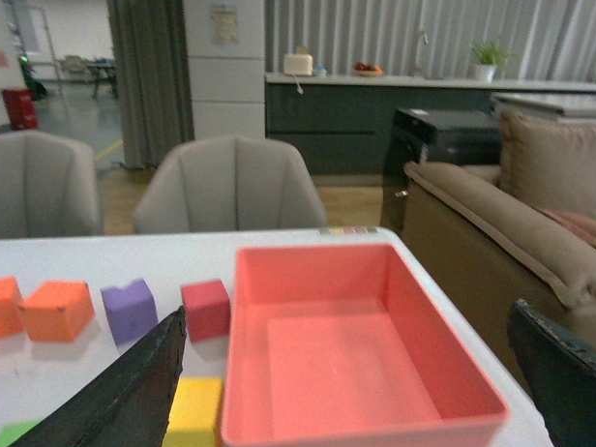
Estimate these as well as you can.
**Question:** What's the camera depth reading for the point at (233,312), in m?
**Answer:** approx. 0.446 metres

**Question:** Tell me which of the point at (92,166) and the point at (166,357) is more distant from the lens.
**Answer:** the point at (92,166)

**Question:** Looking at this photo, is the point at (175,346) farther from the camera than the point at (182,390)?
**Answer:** no

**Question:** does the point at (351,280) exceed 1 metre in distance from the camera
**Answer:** no

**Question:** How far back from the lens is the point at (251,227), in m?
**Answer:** approx. 1.072 metres

